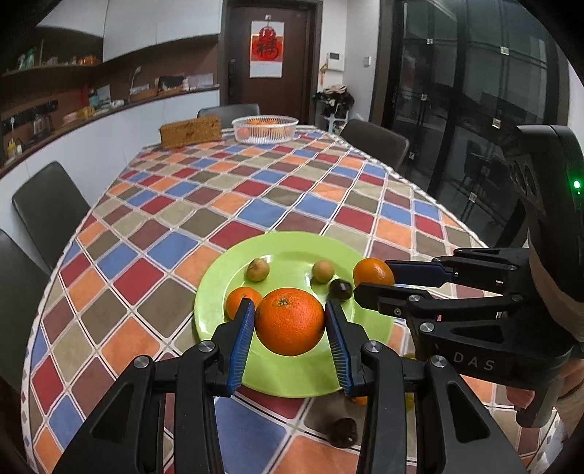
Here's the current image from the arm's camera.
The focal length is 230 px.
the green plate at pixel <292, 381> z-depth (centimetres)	17.1
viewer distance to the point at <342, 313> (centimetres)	10.7
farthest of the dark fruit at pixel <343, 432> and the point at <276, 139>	point at <276, 139>
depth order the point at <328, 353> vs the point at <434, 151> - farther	point at <434, 151>
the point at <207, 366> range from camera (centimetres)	6.9
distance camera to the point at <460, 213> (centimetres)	114.5
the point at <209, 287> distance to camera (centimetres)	24.2
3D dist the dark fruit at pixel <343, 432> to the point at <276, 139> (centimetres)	87.4
